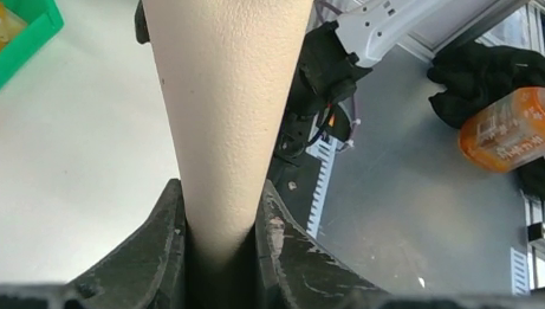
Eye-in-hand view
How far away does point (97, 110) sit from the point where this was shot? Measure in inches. 22.6
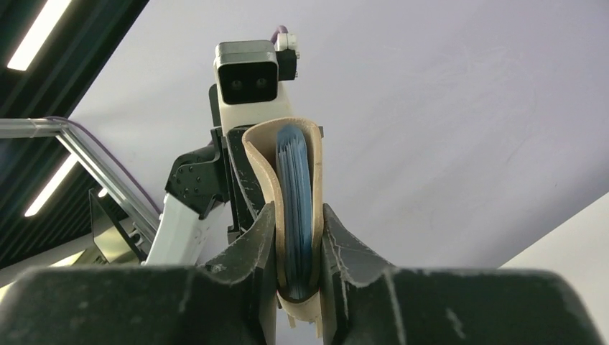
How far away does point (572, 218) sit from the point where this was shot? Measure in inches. 22.1
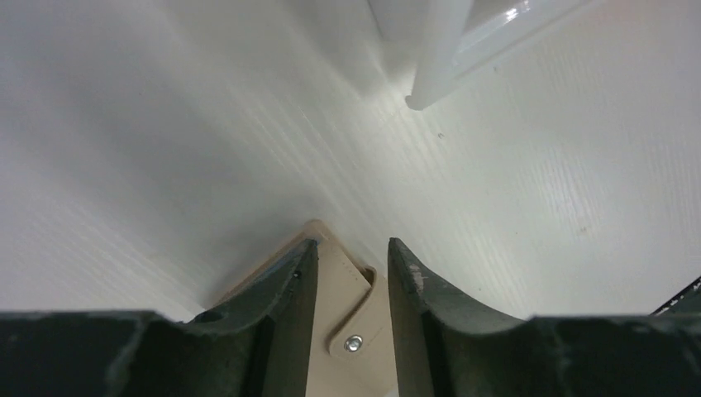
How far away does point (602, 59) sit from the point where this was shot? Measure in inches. 7.6
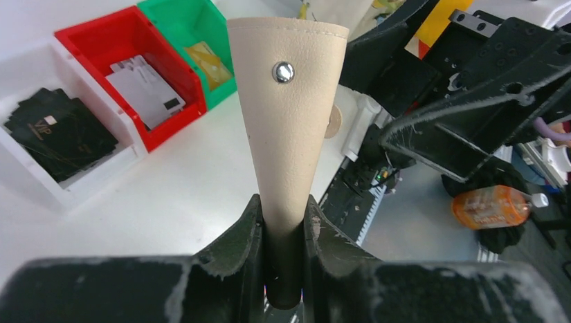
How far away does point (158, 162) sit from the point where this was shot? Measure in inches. 18.4
